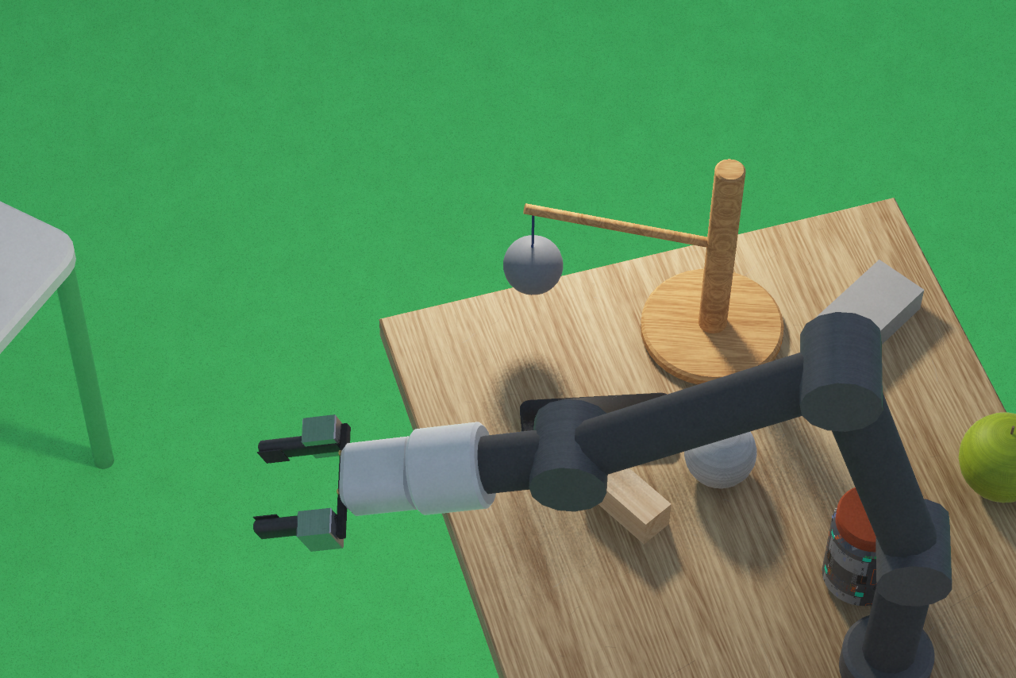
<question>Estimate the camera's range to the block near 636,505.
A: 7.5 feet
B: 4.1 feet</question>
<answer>A</answer>
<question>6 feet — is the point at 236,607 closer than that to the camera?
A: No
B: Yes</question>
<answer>A</answer>
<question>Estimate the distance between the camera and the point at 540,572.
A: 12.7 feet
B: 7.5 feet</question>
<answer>B</answer>
